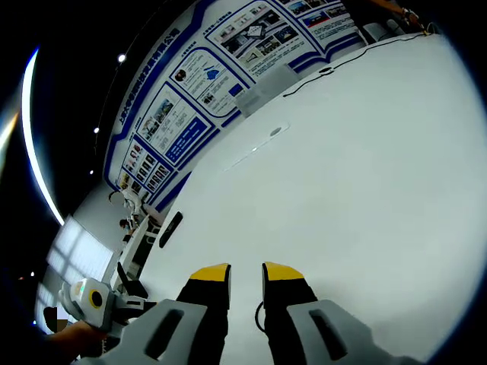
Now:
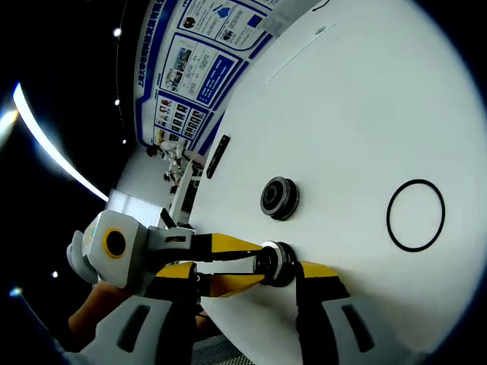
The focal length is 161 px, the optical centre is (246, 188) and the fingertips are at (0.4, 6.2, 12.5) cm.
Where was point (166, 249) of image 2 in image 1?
[127, 308]
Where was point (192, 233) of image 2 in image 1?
[144, 300]
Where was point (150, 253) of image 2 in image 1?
[116, 309]
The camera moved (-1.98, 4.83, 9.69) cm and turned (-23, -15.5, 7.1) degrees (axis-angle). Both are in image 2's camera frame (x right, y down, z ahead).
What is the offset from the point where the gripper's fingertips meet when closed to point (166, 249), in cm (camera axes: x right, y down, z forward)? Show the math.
Same point in image 1: (127, 308)
Lens distortion: too large to triangulate
Estimated depth ≈ 14.1 cm
Right of the camera ≈ -8.2 cm
Down from the camera ≈ 6.1 cm
Offset = (right, down, depth) - fingertips = (-8.2, 6.1, 14.1) - (0.4, 6.2, 12.5) = (-8.6, -0.1, 1.6) cm
Between the fingers? no
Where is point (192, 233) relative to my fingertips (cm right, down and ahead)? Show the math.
Same point in image 1: (144, 300)
Lens distortion: too large to triangulate
Estimated depth ≈ 15.5 cm
Right of the camera ≈ -5.6 cm
Down from the camera ≈ 4.6 cm
Offset = (right, down, depth) - fingertips = (-5.6, 4.6, 15.5) - (0.4, 6.2, 12.5) = (-6.0, -1.6, 3.0) cm
Between the fingers? no
